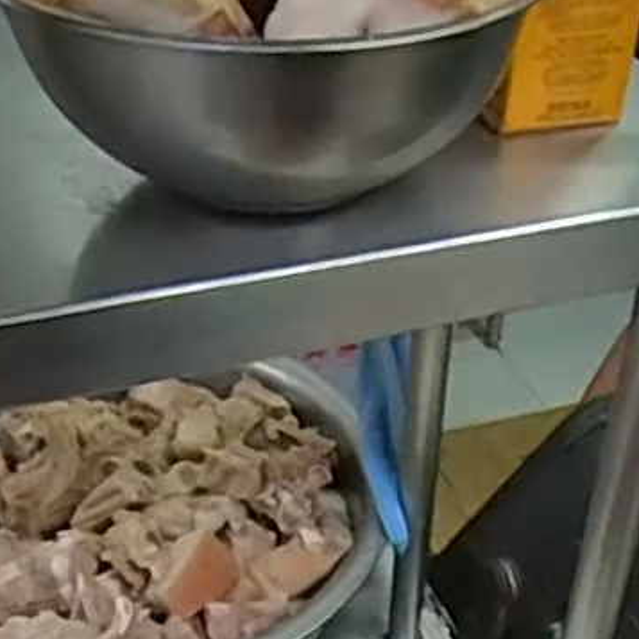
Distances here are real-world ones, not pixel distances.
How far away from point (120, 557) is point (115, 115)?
440mm

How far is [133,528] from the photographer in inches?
27.74

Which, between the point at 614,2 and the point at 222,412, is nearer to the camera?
the point at 614,2

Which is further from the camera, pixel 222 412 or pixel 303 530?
pixel 222 412

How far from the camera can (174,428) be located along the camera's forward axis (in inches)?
33.10

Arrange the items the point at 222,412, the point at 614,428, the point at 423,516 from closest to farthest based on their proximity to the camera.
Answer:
the point at 614,428, the point at 423,516, the point at 222,412

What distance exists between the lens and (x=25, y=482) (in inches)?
29.49

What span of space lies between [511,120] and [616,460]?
0.166 m

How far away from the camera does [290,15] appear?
0.294m

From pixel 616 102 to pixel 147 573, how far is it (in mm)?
425

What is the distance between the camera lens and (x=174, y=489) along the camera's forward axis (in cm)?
76.1

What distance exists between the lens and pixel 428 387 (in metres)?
0.658

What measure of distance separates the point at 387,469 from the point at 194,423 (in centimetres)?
18.5

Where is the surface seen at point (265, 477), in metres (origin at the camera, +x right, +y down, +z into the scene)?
(-0.038, 0.112, 0.758)

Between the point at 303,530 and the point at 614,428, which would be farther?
the point at 303,530

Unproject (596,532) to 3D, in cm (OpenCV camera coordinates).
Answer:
(13.0, 10.0, 49.3)

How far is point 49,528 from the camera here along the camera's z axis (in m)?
0.721

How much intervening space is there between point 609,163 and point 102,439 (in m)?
0.489

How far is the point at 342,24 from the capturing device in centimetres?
28.7

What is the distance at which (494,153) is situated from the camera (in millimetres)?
406

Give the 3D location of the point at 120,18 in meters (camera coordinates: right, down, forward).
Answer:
(-0.051, -0.077, 0.286)

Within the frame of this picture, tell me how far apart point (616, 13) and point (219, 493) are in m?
0.464

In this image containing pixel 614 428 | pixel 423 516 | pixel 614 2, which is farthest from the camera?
pixel 423 516
